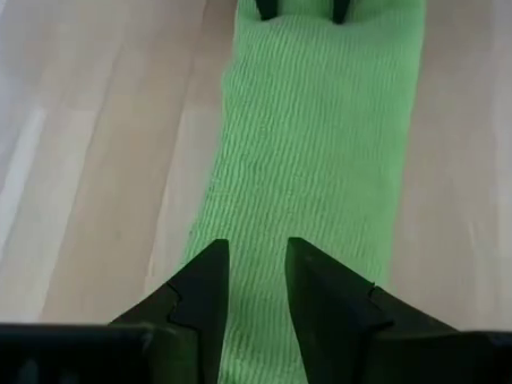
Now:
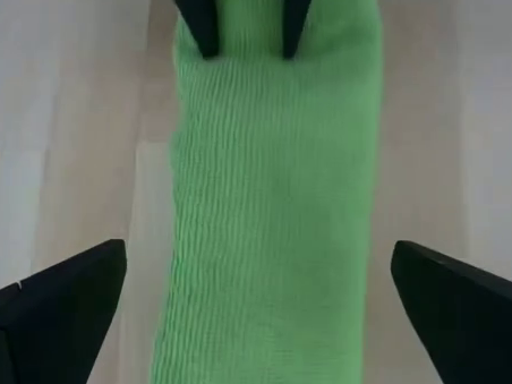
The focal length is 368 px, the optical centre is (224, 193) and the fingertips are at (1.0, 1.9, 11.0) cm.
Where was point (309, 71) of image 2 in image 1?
[356, 30]
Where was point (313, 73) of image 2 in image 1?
[359, 31]
